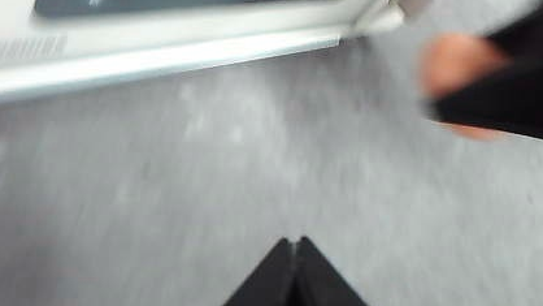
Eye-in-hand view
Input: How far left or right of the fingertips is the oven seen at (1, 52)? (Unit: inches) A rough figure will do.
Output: 6 inches left.
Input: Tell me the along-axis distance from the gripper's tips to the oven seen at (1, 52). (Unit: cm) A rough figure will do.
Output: About 17 centimeters.
